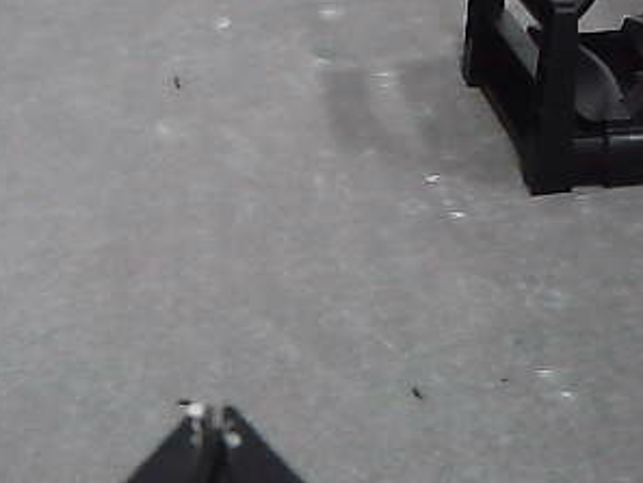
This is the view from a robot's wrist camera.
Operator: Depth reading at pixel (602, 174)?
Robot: 16.3 inches
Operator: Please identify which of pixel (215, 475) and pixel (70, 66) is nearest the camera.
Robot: pixel (215, 475)
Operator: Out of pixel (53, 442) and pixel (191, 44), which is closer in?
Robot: pixel (53, 442)
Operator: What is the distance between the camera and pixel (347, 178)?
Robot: 16.7 inches
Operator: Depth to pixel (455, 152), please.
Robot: 17.4 inches
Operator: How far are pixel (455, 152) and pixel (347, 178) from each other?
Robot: 2.0 inches
